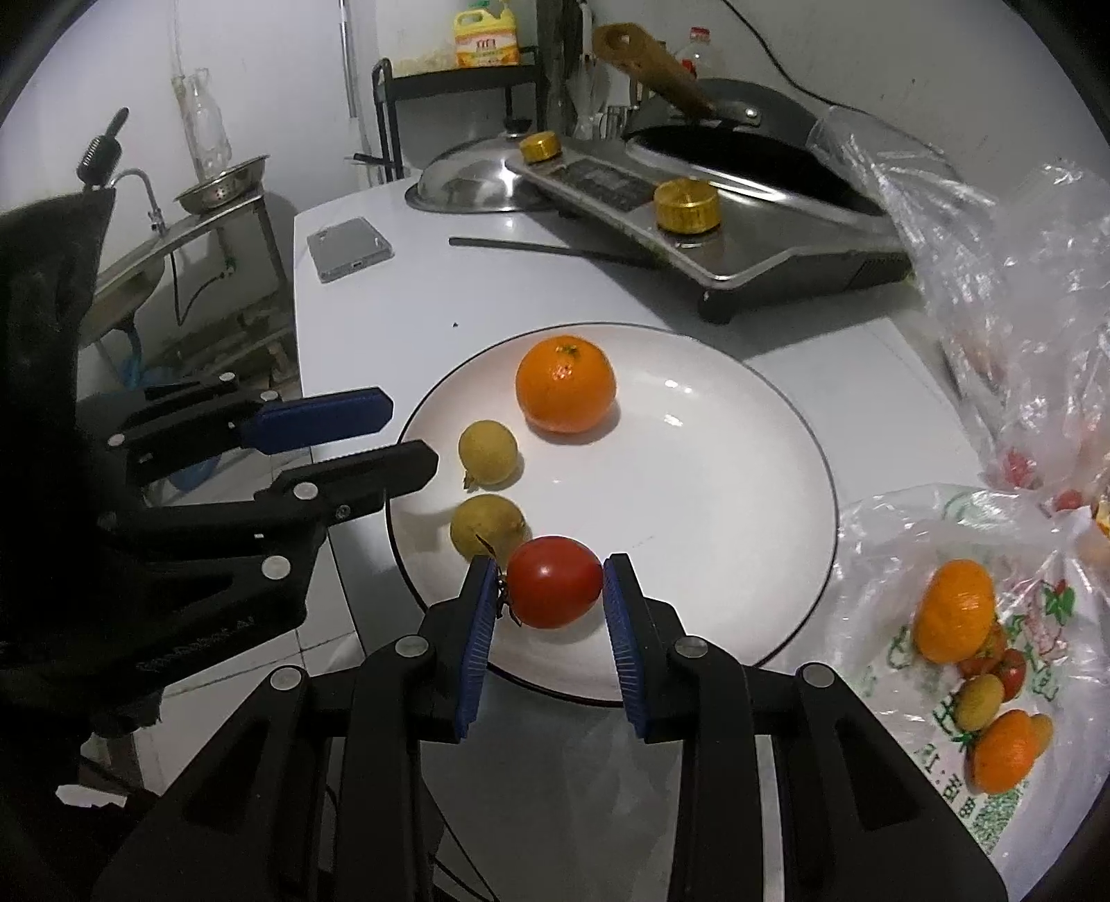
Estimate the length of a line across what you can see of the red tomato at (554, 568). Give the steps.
Actual size ≈ 2.7 cm
Edge pixels: (554, 535), (554, 629)
Apparent size = 629 − 535 = 94 px
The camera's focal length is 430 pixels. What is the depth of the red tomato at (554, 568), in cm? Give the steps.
Distance from the camera = focal length × actual size ÷ apparent size = 430 × 2.7 ÷ 94 = 12.4 cm
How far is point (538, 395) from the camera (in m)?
0.18
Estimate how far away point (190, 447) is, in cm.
11.0
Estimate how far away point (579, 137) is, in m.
0.82
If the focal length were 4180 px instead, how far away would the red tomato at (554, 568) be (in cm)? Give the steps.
Distance from the camera = focal length × actual size ÷ apparent size = 4180 × 2.7 ÷ 94 = 120.1 cm
